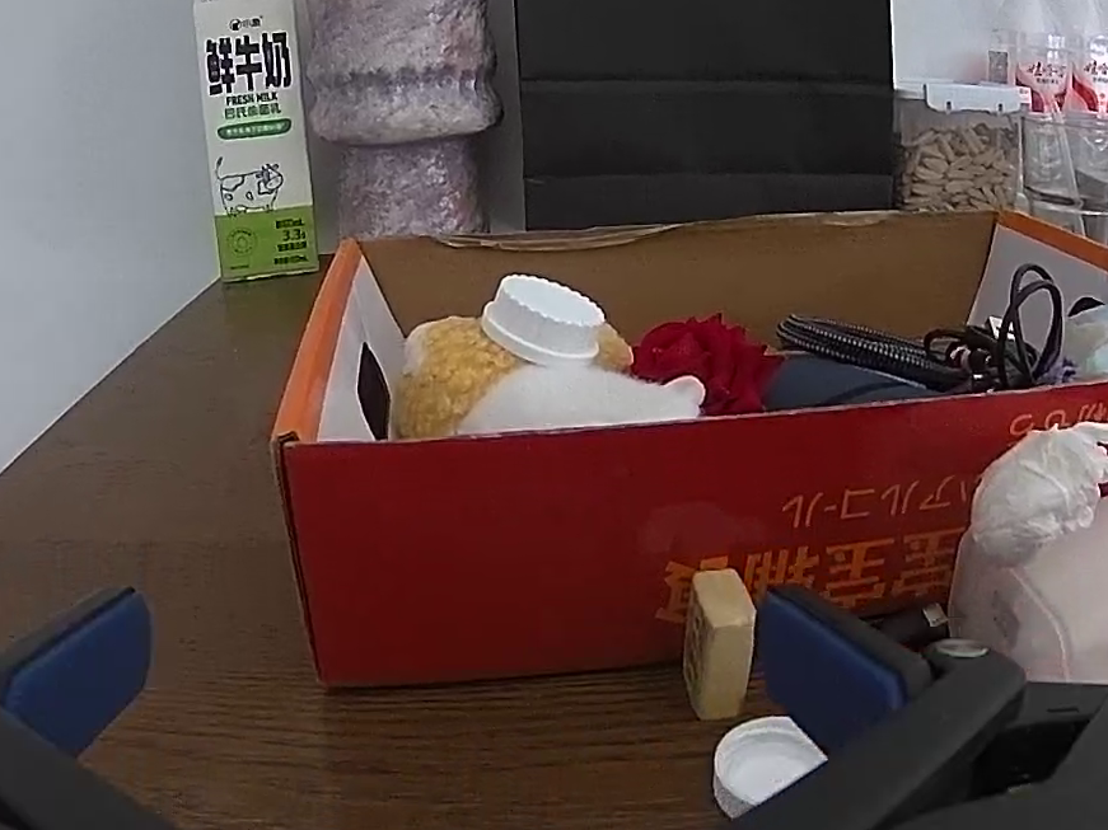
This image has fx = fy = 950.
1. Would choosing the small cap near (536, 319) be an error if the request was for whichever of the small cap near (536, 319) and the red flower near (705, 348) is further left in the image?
No
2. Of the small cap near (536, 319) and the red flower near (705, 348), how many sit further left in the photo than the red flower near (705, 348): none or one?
One
